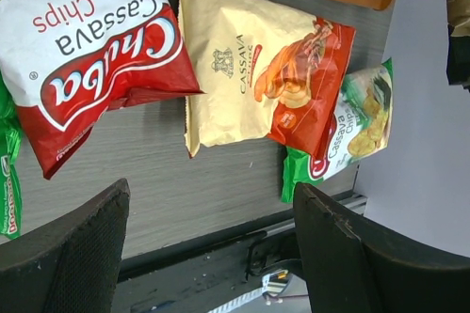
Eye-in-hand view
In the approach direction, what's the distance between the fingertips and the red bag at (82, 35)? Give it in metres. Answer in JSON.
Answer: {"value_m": 0.135}
